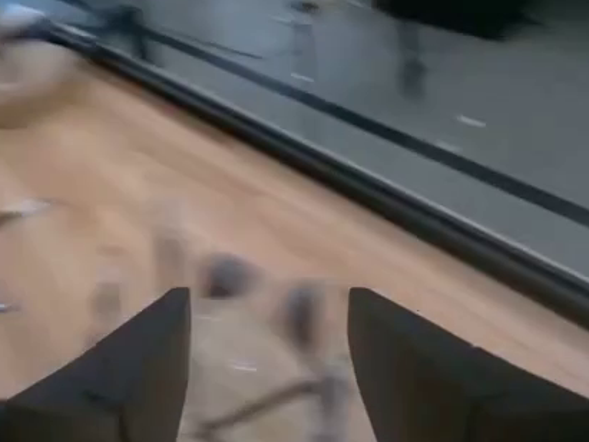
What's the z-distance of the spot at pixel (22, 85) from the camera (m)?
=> 0.491 meters
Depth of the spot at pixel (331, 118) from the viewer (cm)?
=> 189.7 centimeters
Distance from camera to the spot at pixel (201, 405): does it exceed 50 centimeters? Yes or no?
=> no
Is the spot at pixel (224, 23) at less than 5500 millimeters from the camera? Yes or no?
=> yes
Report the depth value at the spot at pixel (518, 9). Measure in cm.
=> 208.2 centimeters
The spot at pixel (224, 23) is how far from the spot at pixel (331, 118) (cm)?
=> 98.4 centimeters
